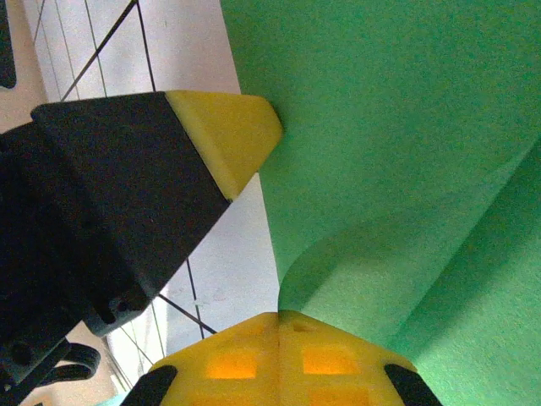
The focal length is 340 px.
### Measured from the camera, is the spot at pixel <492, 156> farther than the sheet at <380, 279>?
No

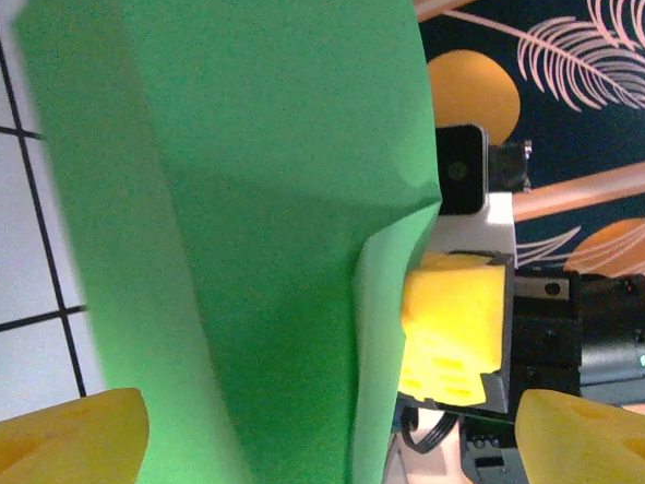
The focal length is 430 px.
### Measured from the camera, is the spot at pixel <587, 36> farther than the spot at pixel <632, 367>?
Yes

